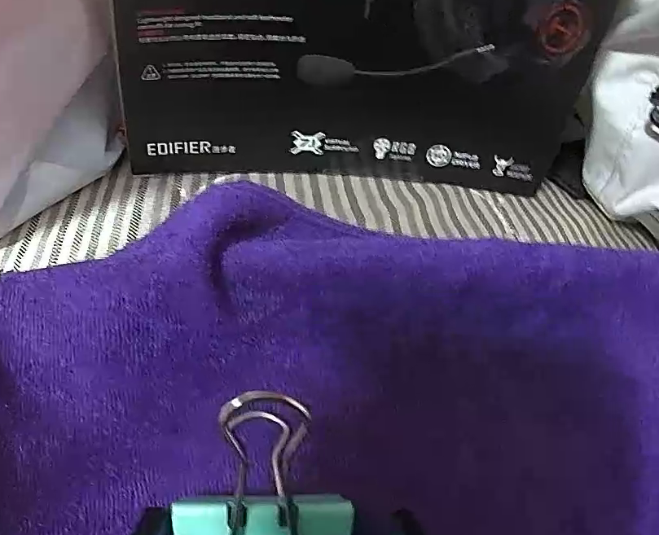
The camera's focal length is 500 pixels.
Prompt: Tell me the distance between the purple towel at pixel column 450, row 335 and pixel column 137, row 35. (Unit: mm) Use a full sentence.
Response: The actual distance between the purple towel at pixel column 450, row 335 and pixel column 137, row 35 is close to 160 mm.

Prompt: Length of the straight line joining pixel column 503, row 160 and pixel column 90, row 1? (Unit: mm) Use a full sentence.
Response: The actual distance between pixel column 503, row 160 and pixel column 90, row 1 is close to 198 mm.

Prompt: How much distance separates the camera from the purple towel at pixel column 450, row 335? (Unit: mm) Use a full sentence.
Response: The purple towel at pixel column 450, row 335 lies at roughly 158 mm from the camera.

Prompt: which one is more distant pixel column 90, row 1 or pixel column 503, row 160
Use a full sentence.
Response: Of pixel column 90, row 1 and pixel column 503, row 160, the one farther from the camera is pixel column 503, row 160.

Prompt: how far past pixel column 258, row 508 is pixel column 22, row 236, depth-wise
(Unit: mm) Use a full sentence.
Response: Compared with pixel column 258, row 508, pixel column 22, row 236 is farther from the lens by 88 mm.

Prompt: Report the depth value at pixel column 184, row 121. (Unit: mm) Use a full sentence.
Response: Measured from the camera, pixel column 184, row 121 is 205 mm away.

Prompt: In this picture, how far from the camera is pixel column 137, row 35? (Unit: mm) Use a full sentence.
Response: The image puts pixel column 137, row 35 at a depth of 173 mm.

